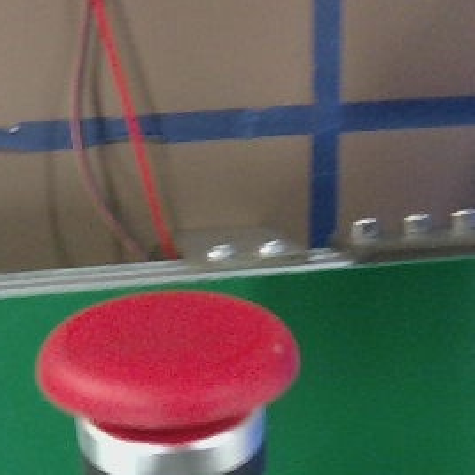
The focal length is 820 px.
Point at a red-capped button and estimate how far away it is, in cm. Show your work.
Pixel: (169, 365)
Edges: (38, 366), (298, 366)
Span in pixels = 298 - 38 = 260 px
True span ≈ 4.4 cm
Distance = focal length · true span / span in pixels = 820 · 4.4 / 260 = 13.9 cm
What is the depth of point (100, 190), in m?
0.29
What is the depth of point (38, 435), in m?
0.24
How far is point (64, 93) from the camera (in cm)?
27.7
